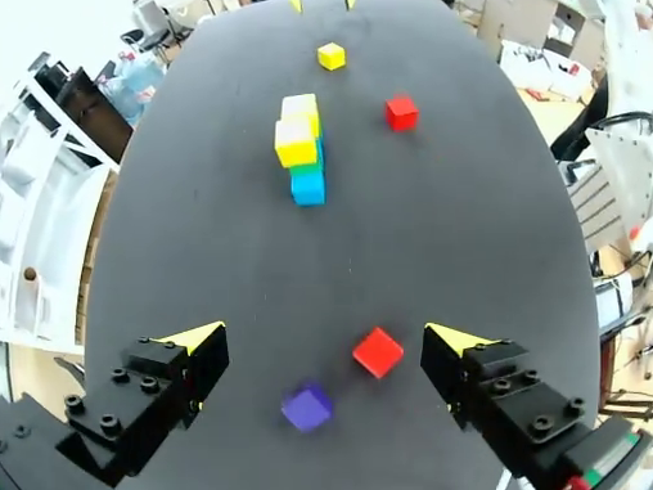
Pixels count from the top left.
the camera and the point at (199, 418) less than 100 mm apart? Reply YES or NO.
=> NO
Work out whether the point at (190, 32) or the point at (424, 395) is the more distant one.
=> point at (190, 32)
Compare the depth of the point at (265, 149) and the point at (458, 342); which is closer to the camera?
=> point at (458, 342)
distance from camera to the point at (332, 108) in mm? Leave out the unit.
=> 331
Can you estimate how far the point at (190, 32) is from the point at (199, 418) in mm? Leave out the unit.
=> 2397
